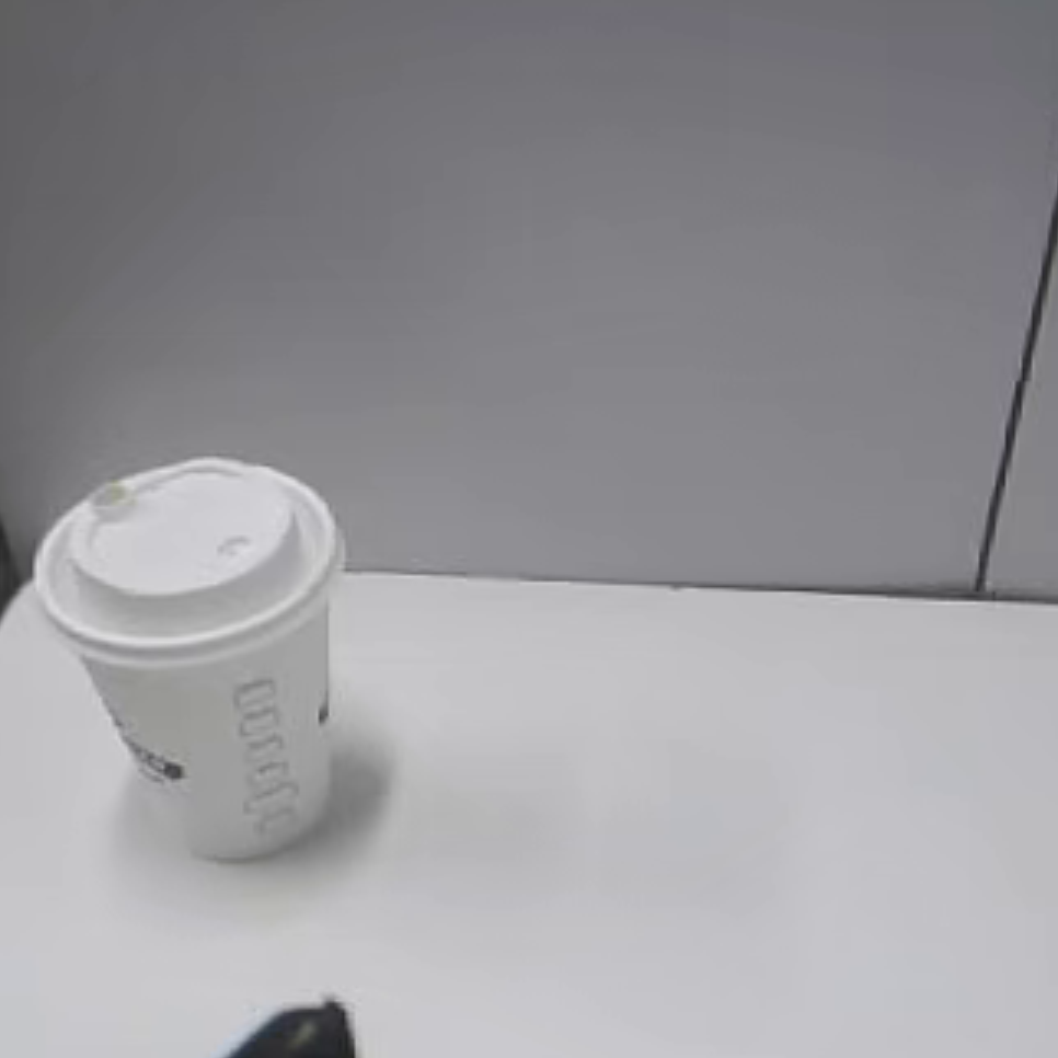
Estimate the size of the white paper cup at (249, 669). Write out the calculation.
True size ≈ 12.2 cm
Edge pixels: (139, 476), (325, 802)
Size in pixels = √((325 − 139)² + (802 − 476)²) = 375 px
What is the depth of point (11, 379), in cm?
60.4
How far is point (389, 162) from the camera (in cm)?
53.3
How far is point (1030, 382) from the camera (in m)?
0.581
